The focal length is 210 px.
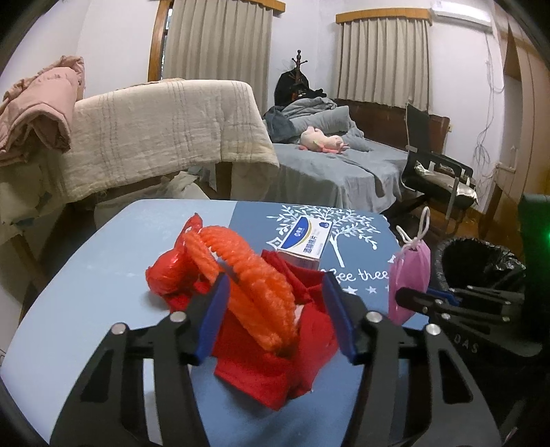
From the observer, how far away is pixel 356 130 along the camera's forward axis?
1.669m

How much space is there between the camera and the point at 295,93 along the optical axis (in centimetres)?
263.4

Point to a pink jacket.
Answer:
(37, 110)

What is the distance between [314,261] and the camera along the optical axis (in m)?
0.242

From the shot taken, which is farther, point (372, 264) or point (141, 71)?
point (141, 71)

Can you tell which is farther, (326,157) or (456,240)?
(326,157)

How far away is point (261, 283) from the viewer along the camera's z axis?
13.6 cm

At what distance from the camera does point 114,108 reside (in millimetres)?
361

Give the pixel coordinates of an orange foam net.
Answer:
[248, 275]

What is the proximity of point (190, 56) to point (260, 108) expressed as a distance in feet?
4.114

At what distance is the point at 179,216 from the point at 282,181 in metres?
0.768

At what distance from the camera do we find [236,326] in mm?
147

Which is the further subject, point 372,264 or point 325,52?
point 325,52

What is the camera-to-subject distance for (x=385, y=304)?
21.8 cm

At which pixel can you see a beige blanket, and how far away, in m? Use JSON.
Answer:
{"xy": [165, 130], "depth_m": 0.481}

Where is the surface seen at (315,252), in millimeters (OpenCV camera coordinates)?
(46, 32, 250)

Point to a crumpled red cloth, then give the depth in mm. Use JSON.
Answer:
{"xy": [268, 371], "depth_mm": 119}

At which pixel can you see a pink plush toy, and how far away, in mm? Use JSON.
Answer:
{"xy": [321, 139], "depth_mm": 1207}

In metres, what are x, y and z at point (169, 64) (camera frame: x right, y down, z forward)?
(-1.214, -1.822, 1.638)

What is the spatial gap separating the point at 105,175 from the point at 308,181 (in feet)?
2.578

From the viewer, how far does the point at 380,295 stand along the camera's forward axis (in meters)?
0.230

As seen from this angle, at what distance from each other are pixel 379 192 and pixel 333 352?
111.5 centimetres

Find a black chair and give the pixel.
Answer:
[437, 169]
